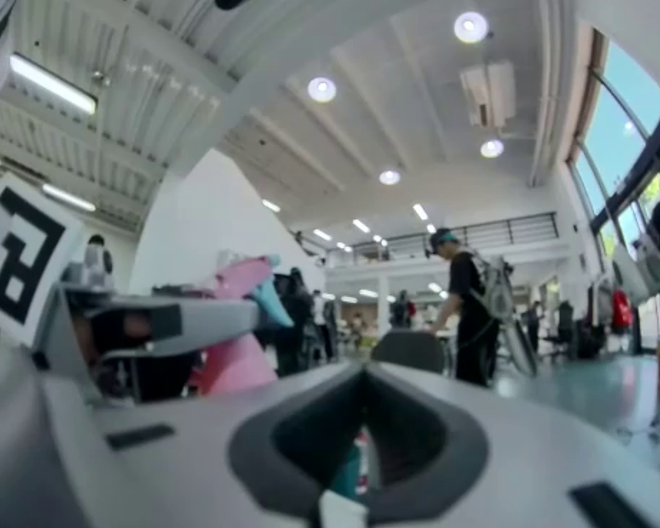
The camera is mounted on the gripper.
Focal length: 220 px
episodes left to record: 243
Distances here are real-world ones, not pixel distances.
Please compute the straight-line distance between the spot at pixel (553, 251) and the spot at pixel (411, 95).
Around 5.23m.
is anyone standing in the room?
Yes, several people
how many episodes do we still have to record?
There are 243 episodes left to record.
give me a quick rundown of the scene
Wide-angle view of a big, bright indoor space with a high white ceiling, a railed upper level and tall windows on the right. A person in dark clothes with gear on their back stands right of center, with more people further back. Grey gripper parts fill the foreground, and there's a pink and light-blue object on the left.
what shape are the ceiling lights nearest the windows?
They look round.
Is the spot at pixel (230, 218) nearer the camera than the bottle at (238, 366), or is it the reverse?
The bottle at (238, 366) sits closer.
